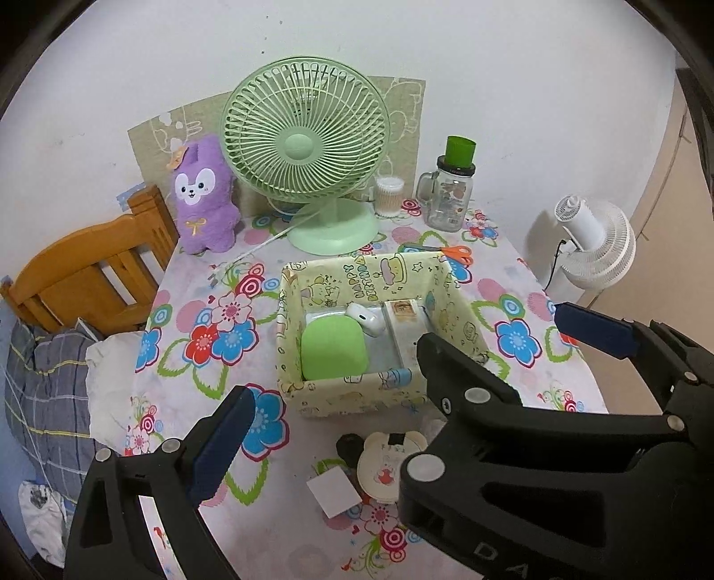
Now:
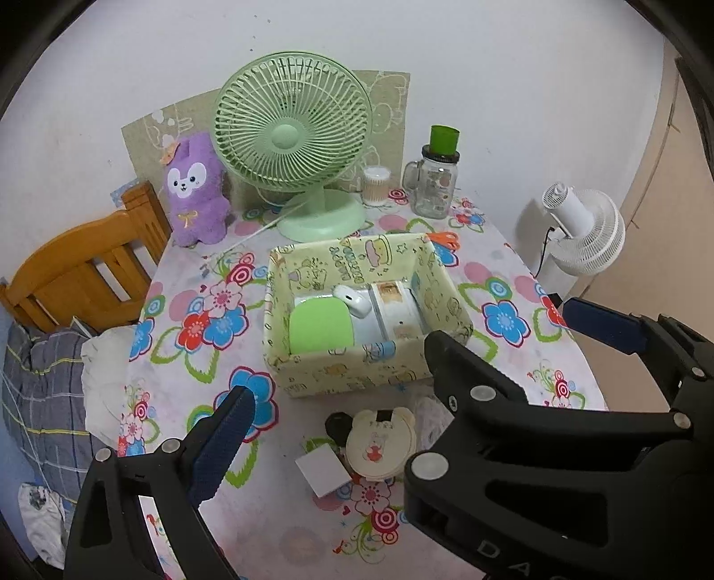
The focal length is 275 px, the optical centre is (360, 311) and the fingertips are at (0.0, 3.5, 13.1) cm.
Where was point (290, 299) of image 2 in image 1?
[302, 316]
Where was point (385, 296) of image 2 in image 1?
[399, 315]
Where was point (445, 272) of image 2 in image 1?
[462, 294]
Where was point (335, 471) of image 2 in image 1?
[346, 493]
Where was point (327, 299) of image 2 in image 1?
[339, 317]
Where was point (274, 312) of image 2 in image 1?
[287, 333]
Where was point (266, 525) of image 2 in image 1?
[275, 543]
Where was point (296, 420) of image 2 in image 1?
[307, 440]
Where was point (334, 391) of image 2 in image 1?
[346, 412]
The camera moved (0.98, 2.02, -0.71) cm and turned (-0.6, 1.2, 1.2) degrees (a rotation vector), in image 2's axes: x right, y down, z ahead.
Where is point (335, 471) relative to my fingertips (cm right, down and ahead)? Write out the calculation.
Same point in image 1: (346, 493)
Lens distortion: too large to triangulate
Depth ≈ 23.4 cm
Right of the camera ≈ -2.4 cm
Down from the camera ≈ 15.6 cm
Offset = (right, down, depth) - fingertips = (-2.4, 15.6, 23.4) - (0.0, 3.5, 13.1) = (-2.4, 12.1, 10.3) cm
If I closed now, would that point be between the fingertips? no
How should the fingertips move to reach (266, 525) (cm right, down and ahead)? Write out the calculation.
Same point in image 1: (275, 543)
Lens distortion: too large to triangulate
Depth ≈ 21.1 cm
Right of the camera ≈ -9.9 cm
Down from the camera ≈ 22.5 cm
Offset = (right, down, depth) - fingertips = (-9.9, 22.5, 21.1) - (0.0, 3.5, 13.1) = (-9.9, 19.0, 8.0) cm
If I closed now, would that point be between the fingertips? no
